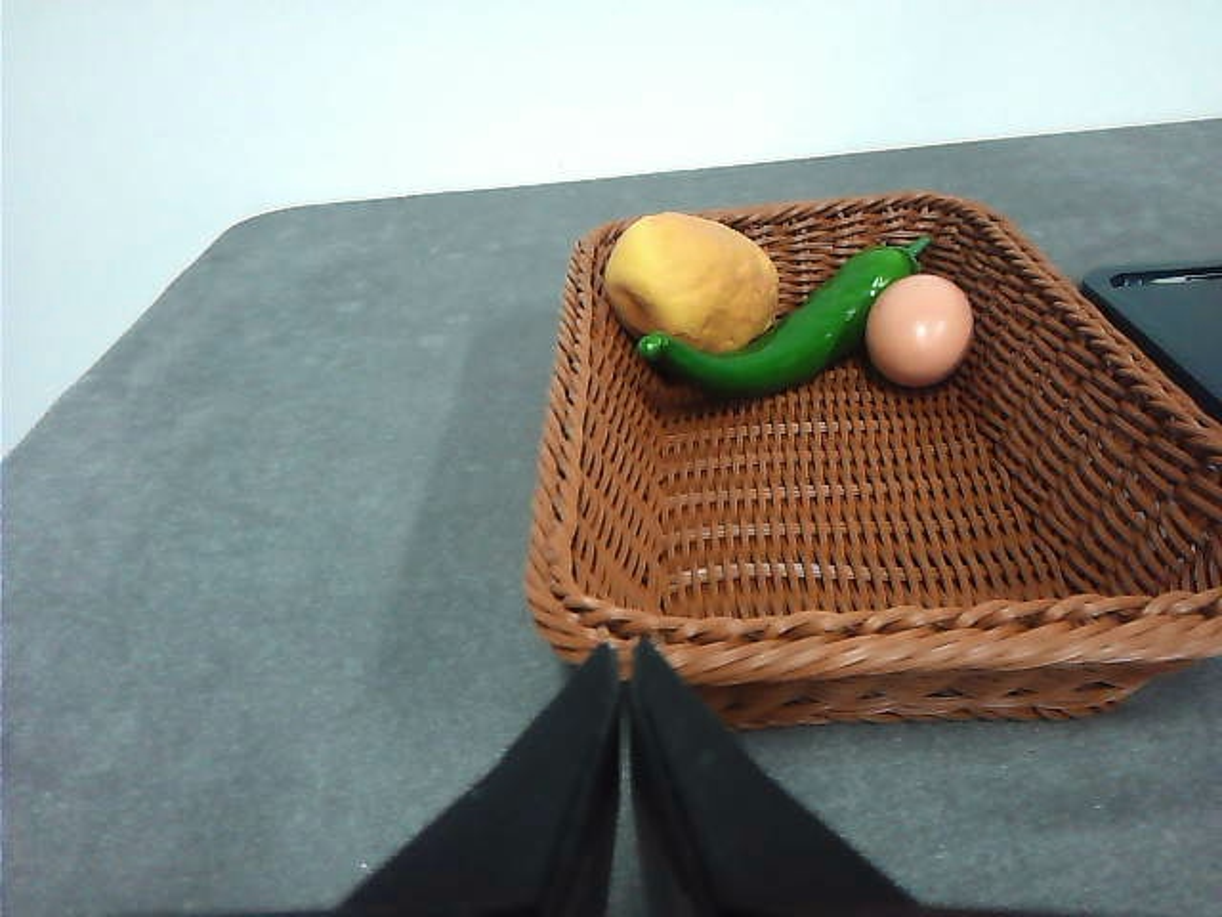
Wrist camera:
Query: If the column index for the orange-brown oval fruit at column 692, row 281 were accidentally copied from the pinkish egg at column 917, row 331, would it be too small or too large, with columns numbered left to right? Format: JSON
Result: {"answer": "too large"}
Query: Pick the item nearer the photo's left edge: the orange-brown oval fruit at column 692, row 281 or the pinkish egg at column 917, row 331? Format: JSON
Result: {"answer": "the orange-brown oval fruit"}
